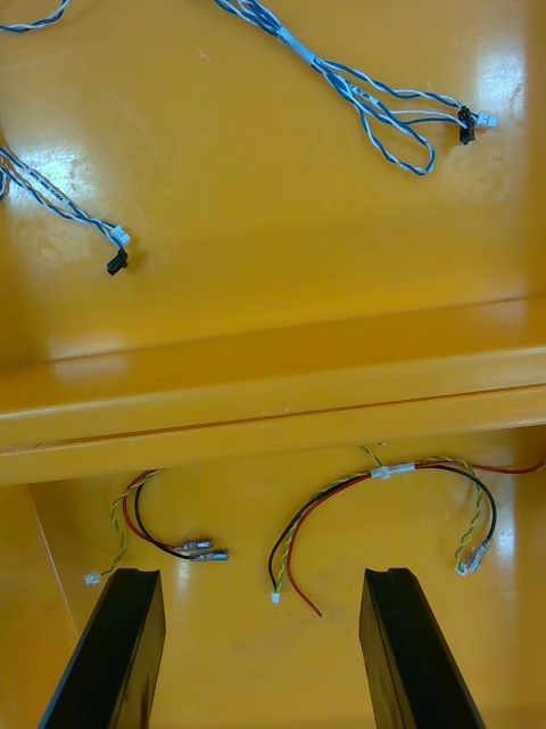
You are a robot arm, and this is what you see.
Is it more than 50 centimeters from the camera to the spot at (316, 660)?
nope
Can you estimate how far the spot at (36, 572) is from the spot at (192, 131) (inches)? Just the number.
10.0
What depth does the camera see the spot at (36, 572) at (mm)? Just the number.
260
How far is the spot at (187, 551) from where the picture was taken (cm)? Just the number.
26.2
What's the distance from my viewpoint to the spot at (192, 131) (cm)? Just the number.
20.2
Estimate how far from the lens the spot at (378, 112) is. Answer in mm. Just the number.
196
